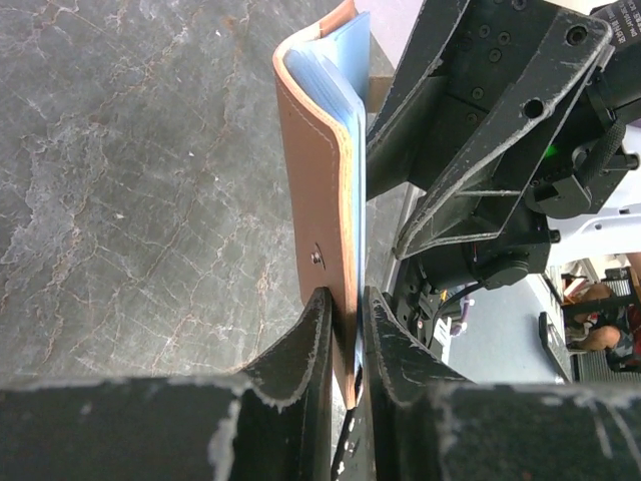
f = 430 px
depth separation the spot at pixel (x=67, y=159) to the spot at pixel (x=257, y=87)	5.3 in
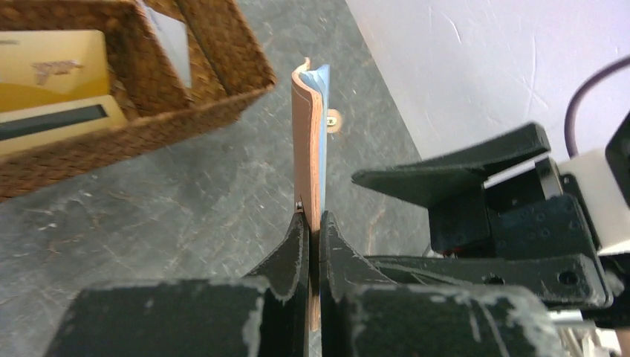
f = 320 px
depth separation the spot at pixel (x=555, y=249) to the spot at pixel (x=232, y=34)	6.6 in
